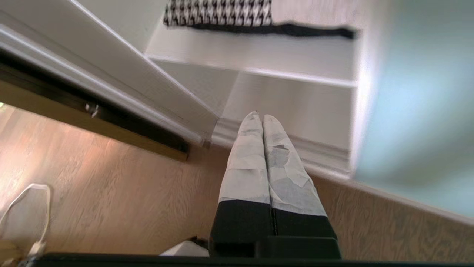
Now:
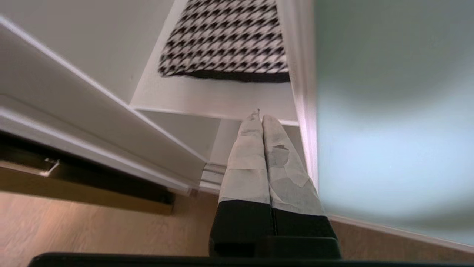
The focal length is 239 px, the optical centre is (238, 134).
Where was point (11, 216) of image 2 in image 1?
[62, 151]
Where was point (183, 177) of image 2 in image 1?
[196, 127]
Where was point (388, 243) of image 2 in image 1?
[379, 206]
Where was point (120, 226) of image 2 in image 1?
[144, 167]
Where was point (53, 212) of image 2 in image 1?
[92, 151]
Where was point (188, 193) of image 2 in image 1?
[201, 144]
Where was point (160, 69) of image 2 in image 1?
[165, 22]
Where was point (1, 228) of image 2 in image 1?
[56, 160]
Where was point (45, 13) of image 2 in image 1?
out of view
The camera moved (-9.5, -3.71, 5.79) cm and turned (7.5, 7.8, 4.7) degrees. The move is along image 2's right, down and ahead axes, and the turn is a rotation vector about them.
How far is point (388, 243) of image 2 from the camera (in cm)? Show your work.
Match in image 1: (379, 206)
Lens distortion: small
Corrected for the turn = (379, 206) rotated by (-7.5, -7.8, -4.7) degrees = (350, 225)
Parallax in x = 350 - 388 = -38 px
Pixels from centre = 350 - 238 = 112 px
Depth = (focal length * move right - pixels from centre * move ahead) / parallax = (239 * (-9.5) - 112 * 5.79) / (-38) = (-2270.5 - 648.48) / (-38) = -2918.98 / (-38) = 76.8 cm
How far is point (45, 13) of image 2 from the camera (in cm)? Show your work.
Match in image 1: out of view, so can't triangulate
Depth: about 37.5 cm
